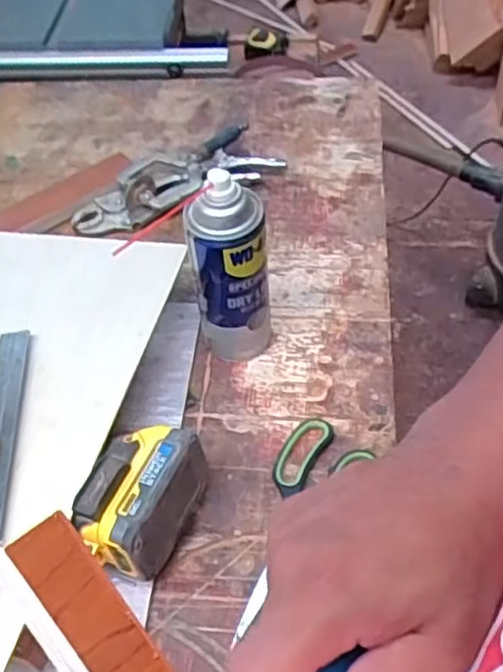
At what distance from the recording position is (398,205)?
6.818ft

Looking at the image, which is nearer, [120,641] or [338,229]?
[120,641]

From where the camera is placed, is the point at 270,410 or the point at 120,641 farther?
the point at 270,410

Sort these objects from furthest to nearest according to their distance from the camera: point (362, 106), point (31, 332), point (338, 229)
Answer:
point (362, 106), point (338, 229), point (31, 332)

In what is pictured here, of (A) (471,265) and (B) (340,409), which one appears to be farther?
(A) (471,265)

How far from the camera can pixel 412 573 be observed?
0.218 meters

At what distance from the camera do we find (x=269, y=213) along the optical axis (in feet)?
2.511

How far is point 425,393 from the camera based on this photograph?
1625mm

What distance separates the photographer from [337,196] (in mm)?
777

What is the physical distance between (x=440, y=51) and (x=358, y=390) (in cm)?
245.9

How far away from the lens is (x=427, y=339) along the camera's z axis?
5.659 ft

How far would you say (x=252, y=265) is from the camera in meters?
0.547

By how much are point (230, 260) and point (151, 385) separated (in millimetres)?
156

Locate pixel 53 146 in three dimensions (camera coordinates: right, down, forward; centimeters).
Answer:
(-25.0, -23.7, 86.2)

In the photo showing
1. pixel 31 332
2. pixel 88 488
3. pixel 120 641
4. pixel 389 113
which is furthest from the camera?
pixel 389 113

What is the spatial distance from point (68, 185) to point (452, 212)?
4.826 feet

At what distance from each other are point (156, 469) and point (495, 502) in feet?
0.921

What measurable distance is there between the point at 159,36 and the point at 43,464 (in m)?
0.724

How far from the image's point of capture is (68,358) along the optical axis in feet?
1.807

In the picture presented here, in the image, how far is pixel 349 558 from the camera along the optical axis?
22.2 centimetres

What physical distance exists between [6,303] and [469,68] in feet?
7.747

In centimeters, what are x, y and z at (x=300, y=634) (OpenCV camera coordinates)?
(1.6, 9.6, 21.3)

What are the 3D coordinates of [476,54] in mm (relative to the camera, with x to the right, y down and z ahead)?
(794, -993, 2465)
